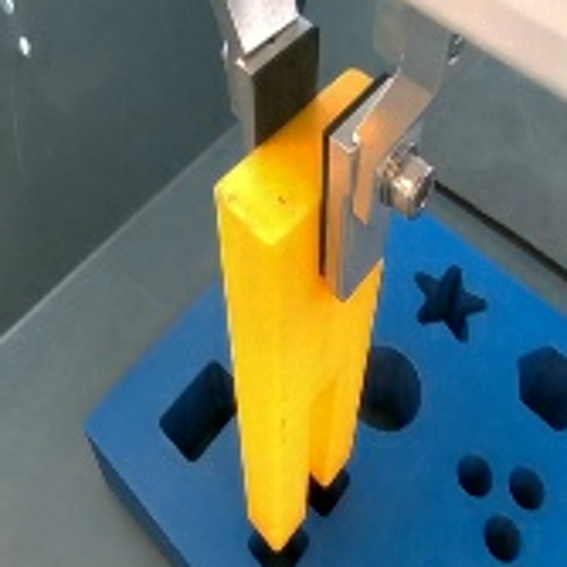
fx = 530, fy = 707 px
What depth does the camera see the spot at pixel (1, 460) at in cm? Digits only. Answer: 32
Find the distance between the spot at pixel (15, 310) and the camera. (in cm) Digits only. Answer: 37
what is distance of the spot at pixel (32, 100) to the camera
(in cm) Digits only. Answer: 35
